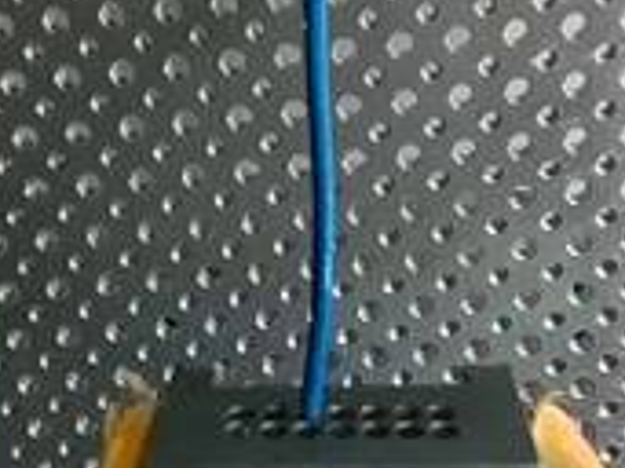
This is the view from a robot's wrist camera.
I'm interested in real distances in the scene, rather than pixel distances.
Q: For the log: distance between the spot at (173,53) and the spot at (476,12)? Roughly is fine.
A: 0.11 m
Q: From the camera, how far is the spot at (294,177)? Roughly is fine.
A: 0.41 m
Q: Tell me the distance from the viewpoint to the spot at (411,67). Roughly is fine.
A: 0.39 m
